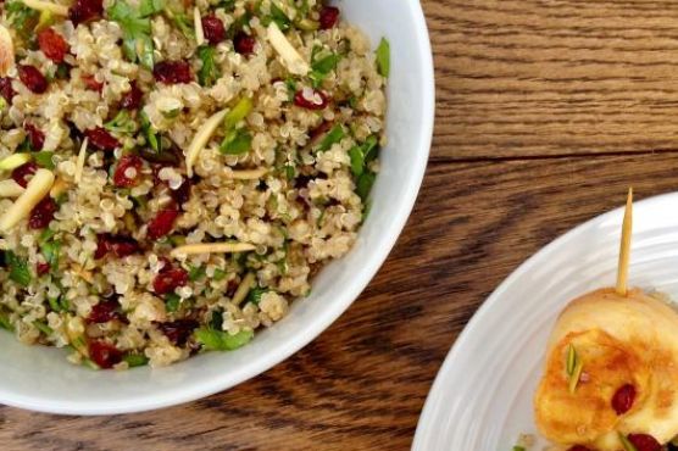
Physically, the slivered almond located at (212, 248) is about 2 centimeters in length.
